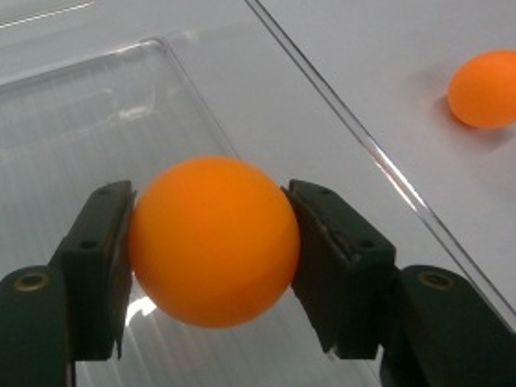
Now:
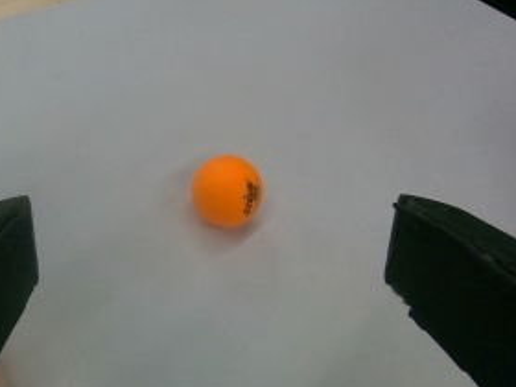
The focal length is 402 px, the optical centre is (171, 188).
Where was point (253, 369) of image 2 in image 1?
[515, 267]
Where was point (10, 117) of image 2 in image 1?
[246, 4]
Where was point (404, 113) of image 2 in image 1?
out of view
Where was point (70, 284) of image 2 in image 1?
[323, 160]
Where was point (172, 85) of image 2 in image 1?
out of view
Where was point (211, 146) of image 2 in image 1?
[452, 54]
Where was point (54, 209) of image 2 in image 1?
[299, 91]
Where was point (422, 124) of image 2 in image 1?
out of view
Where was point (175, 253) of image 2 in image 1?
[424, 149]
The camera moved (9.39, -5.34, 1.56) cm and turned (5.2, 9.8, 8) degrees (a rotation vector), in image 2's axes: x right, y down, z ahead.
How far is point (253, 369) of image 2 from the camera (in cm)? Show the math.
Match in image 1: (515, 267)
Lens distortion: small
Without the rotation = (515, 267) rotated by (-5.2, -9.8, -8) degrees = (423, 254)
Parallax in x = 423 - 253 = 170 px
Pixels from centre = 423 - 171 = 252 px
Depth = (focal length · move right - pixels from centre · move ahead) / parallax = (402 · 9.39 - 252 · 1.56) / 170 = (3774.78 - 393.12) / 170 = 3381.66 / 170 = 19.9 cm
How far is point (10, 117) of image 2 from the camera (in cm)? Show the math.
Match in image 1: (246, 4)
Lens distortion: small
Without the rotation = (246, 4) rotated by (-5.2, -9.8, -8) degrees = (153, 45)
Parallax in x = 153 - 10 = 143 px
Pixels from centre = 153 - 171 = -18 px
Depth = (focal length · move right - pixels from centre · move ahead) / parallax = (402 · 9.39 - (-18) · 1.56) / 143 = (3774.78 - (-28.08)) / 143 = 3802.86 / 143 = 26.6 cm
